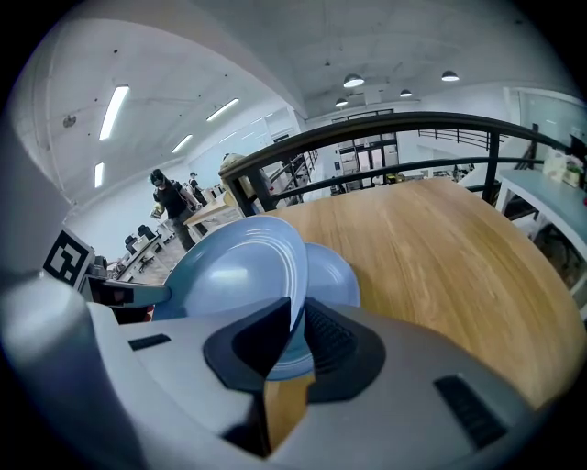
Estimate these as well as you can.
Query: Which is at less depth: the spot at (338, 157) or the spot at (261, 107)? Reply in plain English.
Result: The spot at (261, 107), I think.
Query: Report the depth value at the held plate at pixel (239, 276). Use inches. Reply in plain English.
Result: Roughly 7.1 inches.
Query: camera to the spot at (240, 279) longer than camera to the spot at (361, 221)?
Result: No.
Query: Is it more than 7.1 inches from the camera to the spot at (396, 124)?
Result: Yes.
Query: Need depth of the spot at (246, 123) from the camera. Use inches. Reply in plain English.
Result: Roughly 151.1 inches.
